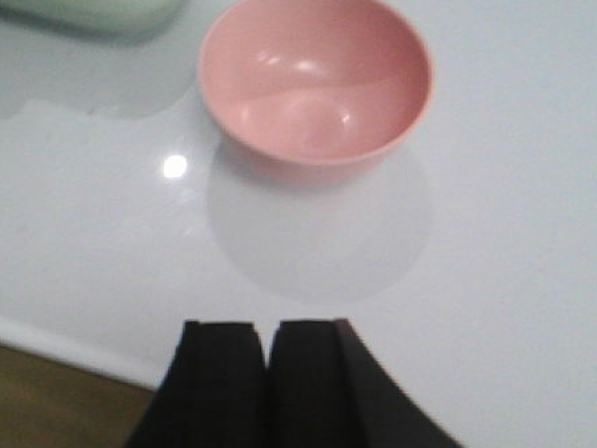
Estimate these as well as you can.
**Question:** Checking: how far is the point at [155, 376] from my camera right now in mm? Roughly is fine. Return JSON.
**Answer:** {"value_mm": 335}

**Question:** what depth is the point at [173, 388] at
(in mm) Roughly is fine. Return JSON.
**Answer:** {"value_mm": 91}

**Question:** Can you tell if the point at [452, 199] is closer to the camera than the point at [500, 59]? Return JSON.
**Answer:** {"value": true}

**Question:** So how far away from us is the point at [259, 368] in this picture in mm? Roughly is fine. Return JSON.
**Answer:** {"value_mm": 99}

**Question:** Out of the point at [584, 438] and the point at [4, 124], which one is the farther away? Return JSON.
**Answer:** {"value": "point at [4, 124]"}

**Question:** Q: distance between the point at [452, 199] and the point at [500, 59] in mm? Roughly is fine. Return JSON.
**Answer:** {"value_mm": 128}

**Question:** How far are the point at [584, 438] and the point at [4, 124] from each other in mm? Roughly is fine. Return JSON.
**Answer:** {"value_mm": 370}

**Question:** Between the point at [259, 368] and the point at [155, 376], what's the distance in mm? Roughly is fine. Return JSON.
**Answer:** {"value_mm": 252}

